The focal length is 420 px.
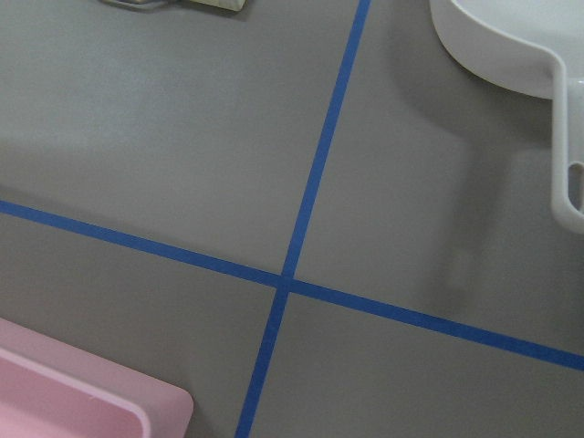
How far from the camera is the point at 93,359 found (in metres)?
0.29

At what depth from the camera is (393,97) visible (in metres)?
0.33

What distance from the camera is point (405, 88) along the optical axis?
325 mm

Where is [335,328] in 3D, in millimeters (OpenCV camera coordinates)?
(30, 75, 297)

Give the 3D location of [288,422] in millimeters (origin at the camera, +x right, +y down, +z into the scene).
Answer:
(-2, 137, 290)

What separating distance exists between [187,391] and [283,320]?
8.4 cm

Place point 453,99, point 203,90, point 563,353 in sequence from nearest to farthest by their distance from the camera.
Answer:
point 563,353 < point 453,99 < point 203,90

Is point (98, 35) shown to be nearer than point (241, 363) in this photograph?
No

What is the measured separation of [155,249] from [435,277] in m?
0.21

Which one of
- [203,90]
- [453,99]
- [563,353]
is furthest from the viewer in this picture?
[203,90]

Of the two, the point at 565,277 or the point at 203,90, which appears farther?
the point at 203,90

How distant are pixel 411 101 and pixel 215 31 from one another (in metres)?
0.17

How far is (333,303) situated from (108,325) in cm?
16.8

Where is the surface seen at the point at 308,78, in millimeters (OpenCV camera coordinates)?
(13, -113, 336)

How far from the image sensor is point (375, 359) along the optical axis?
290 millimetres

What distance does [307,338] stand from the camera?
0.30 meters

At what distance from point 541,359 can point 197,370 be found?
0.23 meters

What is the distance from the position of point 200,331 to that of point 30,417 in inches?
5.47

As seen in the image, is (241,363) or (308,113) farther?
(308,113)

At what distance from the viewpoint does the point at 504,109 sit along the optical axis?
31.4cm

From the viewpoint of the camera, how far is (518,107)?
1.029 ft

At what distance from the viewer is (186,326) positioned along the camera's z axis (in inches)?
12.19

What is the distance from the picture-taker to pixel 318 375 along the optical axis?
0.29m
